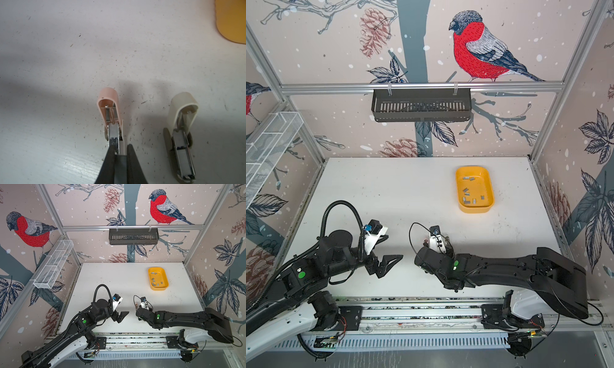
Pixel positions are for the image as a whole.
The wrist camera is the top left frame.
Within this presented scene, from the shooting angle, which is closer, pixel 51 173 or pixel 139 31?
pixel 51 173

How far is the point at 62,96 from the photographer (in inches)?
7.40

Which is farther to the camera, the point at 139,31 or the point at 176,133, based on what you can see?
the point at 139,31

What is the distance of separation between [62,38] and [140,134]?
9.75 inches

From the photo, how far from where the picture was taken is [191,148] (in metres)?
0.149

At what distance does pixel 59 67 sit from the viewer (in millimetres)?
207

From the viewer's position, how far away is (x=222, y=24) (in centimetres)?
18.1

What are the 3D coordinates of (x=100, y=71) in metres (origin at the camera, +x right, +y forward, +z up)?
(-0.042, 0.195, 0.036)

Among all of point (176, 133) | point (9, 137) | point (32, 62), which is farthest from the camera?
point (32, 62)

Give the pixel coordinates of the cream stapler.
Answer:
(182, 114)

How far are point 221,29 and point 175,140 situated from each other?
0.201 meters

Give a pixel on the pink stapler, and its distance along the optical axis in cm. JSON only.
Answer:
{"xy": [109, 109], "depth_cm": 12.1}

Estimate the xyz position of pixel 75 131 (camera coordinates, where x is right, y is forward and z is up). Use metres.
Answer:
(-0.078, 0.169, -0.061)

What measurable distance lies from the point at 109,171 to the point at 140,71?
0.153m

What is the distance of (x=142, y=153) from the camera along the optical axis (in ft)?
0.500

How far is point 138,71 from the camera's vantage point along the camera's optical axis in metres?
0.188

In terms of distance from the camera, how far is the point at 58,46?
0.222 m

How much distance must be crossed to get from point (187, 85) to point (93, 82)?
0.533 feet

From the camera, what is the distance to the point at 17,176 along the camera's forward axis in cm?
15.7
